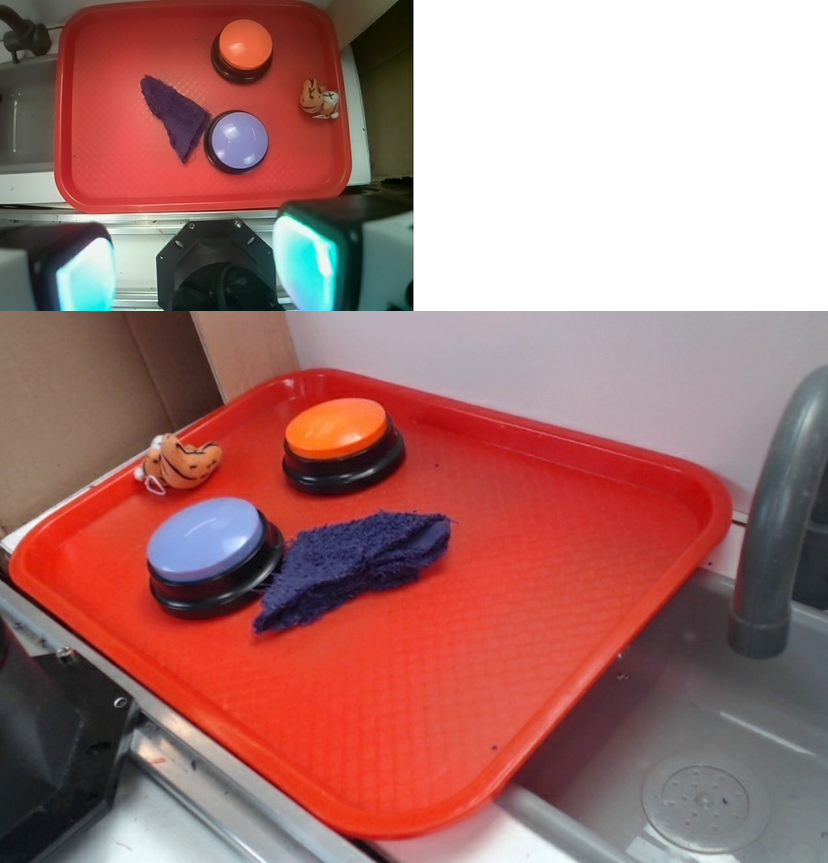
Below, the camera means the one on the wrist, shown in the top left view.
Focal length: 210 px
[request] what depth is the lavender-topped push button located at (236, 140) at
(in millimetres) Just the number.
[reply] 271
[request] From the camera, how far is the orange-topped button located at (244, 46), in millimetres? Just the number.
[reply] 271
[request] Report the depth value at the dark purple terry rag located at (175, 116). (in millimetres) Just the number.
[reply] 292
